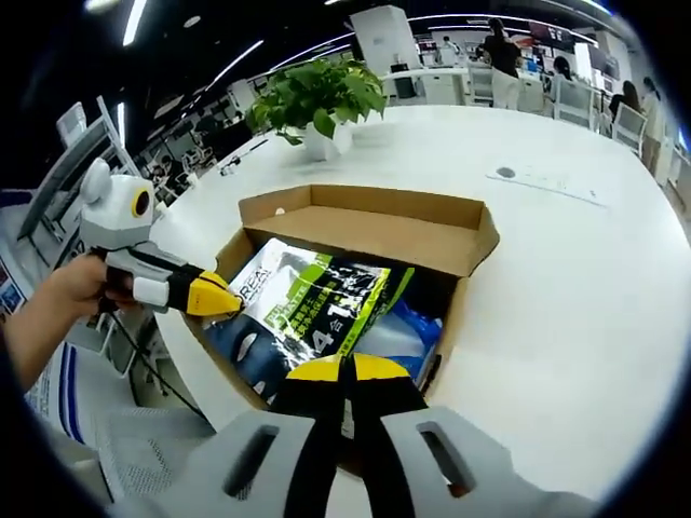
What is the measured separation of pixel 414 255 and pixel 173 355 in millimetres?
429

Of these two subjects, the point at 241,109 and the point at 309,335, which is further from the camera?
the point at 241,109

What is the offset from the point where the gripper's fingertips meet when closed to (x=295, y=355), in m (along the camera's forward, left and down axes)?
(0.009, 0.045, 0.011)

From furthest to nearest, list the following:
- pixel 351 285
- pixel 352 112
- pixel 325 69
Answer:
1. pixel 352 112
2. pixel 325 69
3. pixel 351 285

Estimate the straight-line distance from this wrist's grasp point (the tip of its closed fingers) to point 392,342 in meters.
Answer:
0.049

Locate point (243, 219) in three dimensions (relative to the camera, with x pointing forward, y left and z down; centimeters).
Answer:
(30.4, 15.0, -5.2)

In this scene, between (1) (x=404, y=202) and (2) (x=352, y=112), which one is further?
(2) (x=352, y=112)

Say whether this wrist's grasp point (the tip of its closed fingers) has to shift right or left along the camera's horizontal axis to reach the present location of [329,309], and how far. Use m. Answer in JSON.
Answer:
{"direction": "left", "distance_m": 0.023}

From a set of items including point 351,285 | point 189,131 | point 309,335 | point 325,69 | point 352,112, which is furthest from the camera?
point 189,131

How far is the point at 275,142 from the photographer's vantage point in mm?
1026

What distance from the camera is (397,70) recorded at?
3.709 m

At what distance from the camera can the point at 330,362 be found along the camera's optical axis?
99 millimetres

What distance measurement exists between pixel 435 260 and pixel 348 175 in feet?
1.242

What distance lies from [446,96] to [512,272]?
3.019 metres

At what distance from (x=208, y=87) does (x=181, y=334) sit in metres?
6.762

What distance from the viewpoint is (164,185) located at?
12.084 feet

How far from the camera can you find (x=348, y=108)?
0.467m

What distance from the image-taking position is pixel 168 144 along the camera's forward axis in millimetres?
4127

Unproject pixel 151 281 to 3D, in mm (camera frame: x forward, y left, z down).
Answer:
(125, 147, 20)

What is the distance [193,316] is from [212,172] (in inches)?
53.96

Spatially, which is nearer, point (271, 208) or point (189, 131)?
point (271, 208)

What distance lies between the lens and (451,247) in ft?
0.684

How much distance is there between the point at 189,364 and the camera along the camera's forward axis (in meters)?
0.274

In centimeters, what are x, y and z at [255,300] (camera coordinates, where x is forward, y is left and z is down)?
(17.6, 7.6, 3.8)

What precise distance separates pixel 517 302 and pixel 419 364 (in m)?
0.145

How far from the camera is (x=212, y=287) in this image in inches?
6.40

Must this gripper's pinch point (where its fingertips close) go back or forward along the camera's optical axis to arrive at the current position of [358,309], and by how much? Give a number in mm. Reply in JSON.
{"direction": "forward", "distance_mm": 24}
